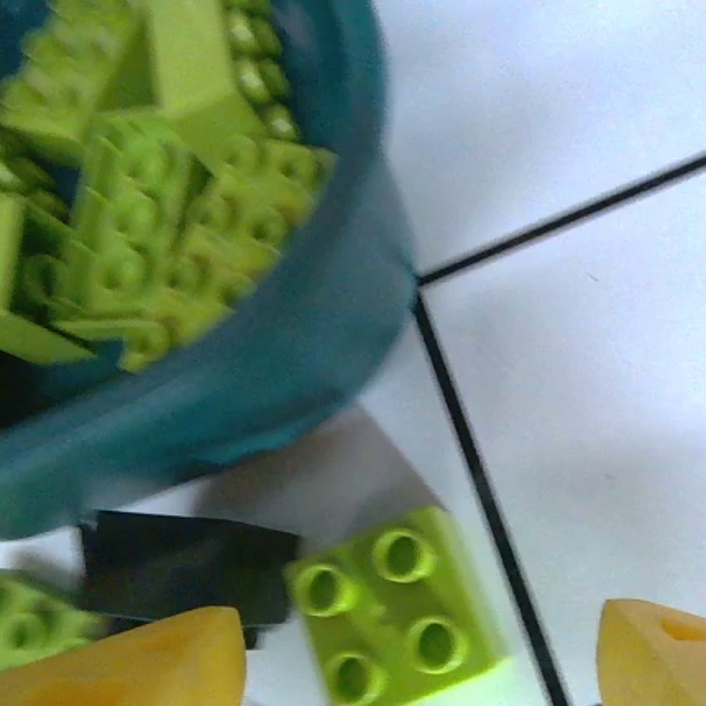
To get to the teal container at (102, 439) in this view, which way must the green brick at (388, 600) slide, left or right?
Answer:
left
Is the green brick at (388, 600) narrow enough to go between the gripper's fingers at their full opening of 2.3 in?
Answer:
yes
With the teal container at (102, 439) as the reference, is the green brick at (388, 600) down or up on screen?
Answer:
down
